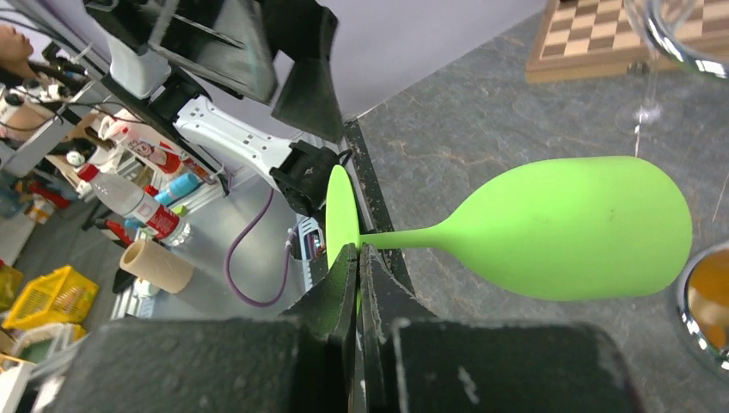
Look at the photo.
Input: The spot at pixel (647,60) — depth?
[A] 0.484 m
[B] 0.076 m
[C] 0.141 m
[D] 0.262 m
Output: A
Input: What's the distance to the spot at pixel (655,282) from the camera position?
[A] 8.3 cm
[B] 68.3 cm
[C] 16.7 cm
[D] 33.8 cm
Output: C
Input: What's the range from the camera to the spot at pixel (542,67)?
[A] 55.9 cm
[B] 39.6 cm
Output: A
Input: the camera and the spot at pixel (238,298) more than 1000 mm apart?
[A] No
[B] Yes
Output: A
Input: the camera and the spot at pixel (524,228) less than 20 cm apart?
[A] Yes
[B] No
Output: A
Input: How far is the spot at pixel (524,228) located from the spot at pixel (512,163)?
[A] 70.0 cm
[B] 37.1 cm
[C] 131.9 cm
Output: B
